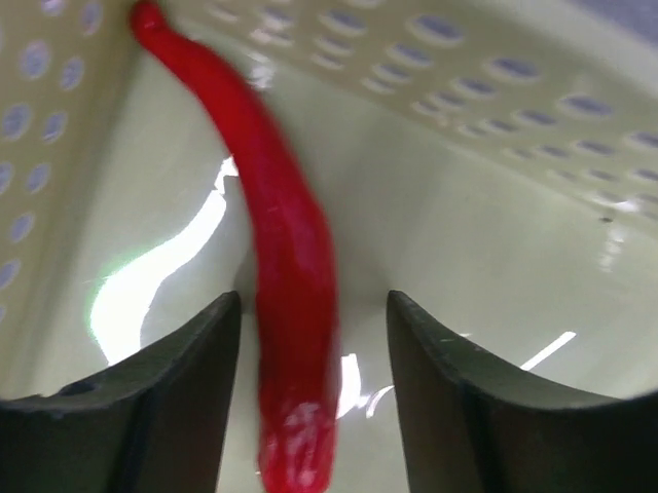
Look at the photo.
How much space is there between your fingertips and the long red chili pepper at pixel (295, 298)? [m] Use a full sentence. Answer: Measured at the fingertips, my distance to the long red chili pepper at pixel (295, 298) is 0.019 metres.
